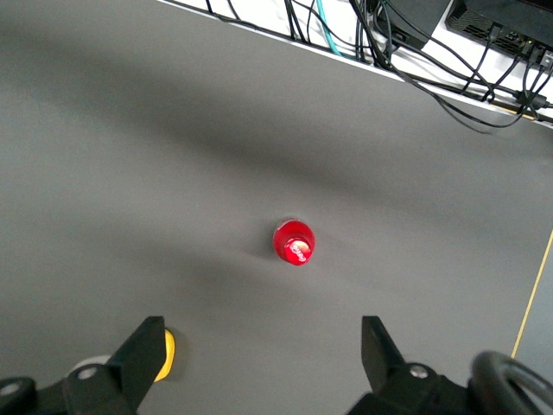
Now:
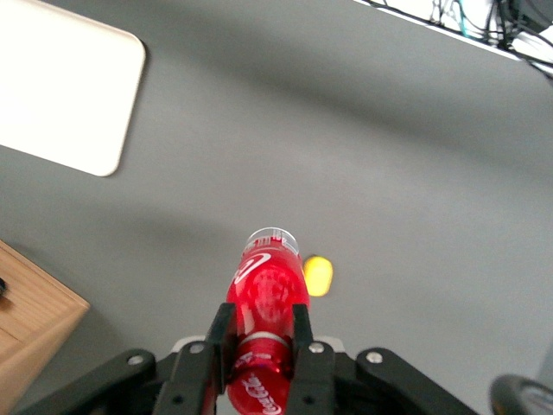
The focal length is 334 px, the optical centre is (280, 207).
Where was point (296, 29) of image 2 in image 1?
[127, 48]
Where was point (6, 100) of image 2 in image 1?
out of view
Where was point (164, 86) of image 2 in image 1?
out of view
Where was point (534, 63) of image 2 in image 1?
[419, 83]
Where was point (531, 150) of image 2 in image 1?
[430, 188]
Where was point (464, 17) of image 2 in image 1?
[329, 31]
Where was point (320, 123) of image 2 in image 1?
[158, 158]
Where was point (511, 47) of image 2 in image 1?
[390, 65]
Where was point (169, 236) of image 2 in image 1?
out of view
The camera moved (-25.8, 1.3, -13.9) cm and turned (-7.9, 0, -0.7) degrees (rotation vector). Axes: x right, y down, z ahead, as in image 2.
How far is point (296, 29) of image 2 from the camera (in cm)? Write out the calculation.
Match in image 1: (127, 48)
Lens distortion: small
Corrected for the turn = (127, 48) rotated by (7.9, 0, 0.7) degrees = (117, -15)
Disparity in x = 117 - 296 = -179 px
Pixels from centre = 117 - 280 = -163 px
Depth = (focal length × move right - pixels from centre × move ahead) / disparity = (334 × (-25.8) - (-163) × (-13.9)) / (-179) = (-8617.2 - 2265.7) / (-179) = -10882.9 / (-179) = 60.8 cm
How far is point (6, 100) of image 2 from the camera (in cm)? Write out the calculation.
Match in image 1: out of view, so can't triangulate
Estimated depth ≈ 61.1 cm
